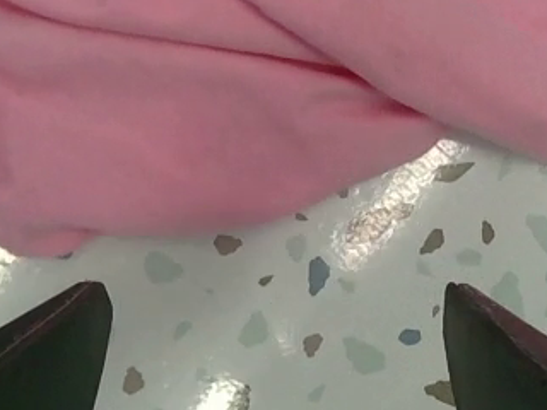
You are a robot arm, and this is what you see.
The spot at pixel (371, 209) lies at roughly 27.8 cm from the camera.
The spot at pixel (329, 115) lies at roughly 27.0 cm from the camera.
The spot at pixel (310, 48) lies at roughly 26.1 cm from the camera.
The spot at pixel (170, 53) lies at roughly 25.8 cm from the camera.
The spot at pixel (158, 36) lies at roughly 25.3 cm from the camera.
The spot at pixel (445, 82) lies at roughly 27.3 cm from the camera.
